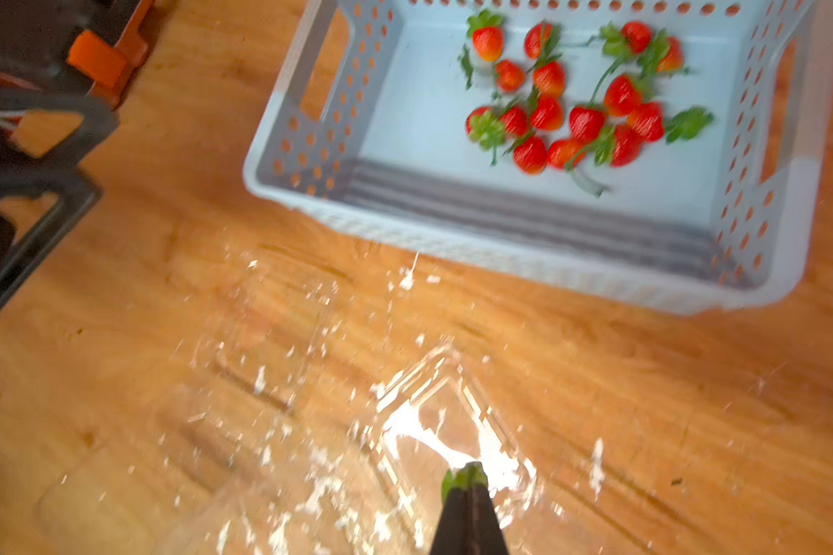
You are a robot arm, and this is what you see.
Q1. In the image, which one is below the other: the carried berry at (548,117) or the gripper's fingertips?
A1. The gripper's fingertips appear below the carried berry at (548,117) in the image.

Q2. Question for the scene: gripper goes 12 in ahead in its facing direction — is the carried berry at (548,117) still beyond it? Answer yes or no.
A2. no

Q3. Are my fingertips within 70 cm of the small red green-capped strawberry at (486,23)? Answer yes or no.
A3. yes

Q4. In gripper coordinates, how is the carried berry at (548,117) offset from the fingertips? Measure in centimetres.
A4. It's 5.4 cm right, 7.7 cm up and 23.5 cm forward.

